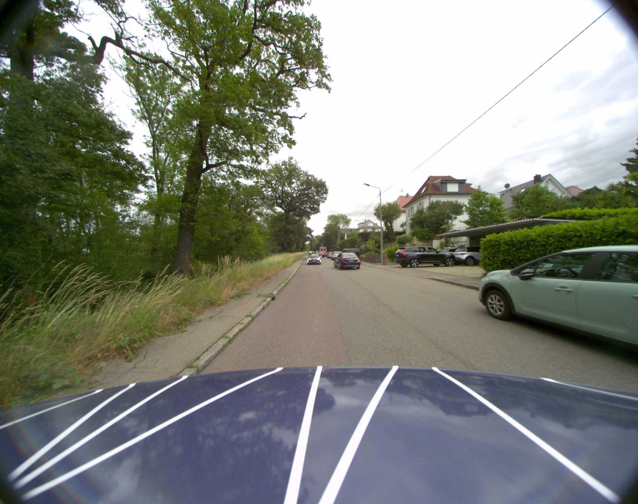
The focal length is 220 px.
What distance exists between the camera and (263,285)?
1121 centimetres

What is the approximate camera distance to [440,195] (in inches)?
1299

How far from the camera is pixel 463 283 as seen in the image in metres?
9.71

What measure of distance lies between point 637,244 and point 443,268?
1386cm

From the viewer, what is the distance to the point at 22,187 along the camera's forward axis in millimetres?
3778

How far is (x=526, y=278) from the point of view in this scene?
4049 millimetres

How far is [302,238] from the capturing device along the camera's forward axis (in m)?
45.8

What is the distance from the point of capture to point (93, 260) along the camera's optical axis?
383 inches

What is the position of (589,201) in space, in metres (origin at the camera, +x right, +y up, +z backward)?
(31.18, 6.18, -25.96)

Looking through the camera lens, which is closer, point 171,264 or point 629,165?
point 171,264

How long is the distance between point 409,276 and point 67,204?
13853 mm

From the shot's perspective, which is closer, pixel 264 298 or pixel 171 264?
pixel 264 298

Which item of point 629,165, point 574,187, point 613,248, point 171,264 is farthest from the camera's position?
point 574,187

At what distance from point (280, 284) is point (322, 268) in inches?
421

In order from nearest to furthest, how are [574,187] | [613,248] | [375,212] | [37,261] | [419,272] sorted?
[613,248] < [37,261] < [419,272] < [375,212] < [574,187]

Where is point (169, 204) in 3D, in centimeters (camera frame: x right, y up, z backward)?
(-824, 274, -1222)

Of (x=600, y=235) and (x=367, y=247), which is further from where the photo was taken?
(x=367, y=247)

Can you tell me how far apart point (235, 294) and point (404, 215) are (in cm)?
4477

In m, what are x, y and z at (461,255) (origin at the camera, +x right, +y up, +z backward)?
(11.73, -0.09, -18.56)

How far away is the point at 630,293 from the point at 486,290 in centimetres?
211

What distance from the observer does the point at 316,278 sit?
14.3m

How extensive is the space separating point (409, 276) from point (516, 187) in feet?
161

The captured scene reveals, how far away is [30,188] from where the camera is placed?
4.07 metres
